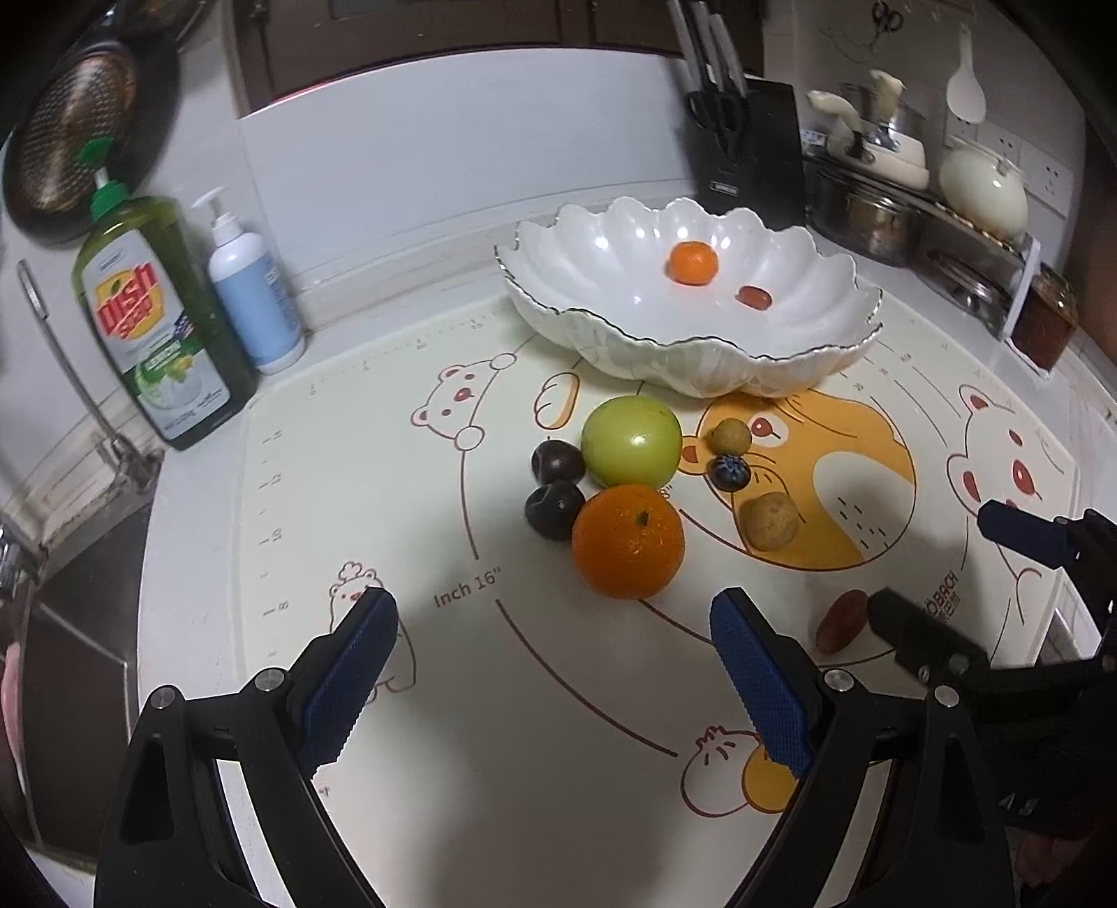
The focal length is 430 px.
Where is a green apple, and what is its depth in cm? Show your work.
Location: (632, 439)
Endpoints: (580, 439), (682, 443)
Size in the image = √((682 - 580)² + (443 - 439)²) = 102 px
Actual size ≈ 4.7 cm
Distance from the camera = focal length × actual size / size in the image = 430 × 4.7 / 102 = 19.8 cm
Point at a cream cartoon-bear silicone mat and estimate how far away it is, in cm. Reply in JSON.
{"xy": [488, 768], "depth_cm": 13.7}
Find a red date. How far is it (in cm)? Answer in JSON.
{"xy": [755, 297], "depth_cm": 31.3}
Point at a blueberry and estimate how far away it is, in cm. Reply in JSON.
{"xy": [730, 471], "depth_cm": 20.5}
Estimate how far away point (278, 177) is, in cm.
26.6
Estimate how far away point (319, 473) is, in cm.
24.6
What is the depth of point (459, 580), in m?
0.193
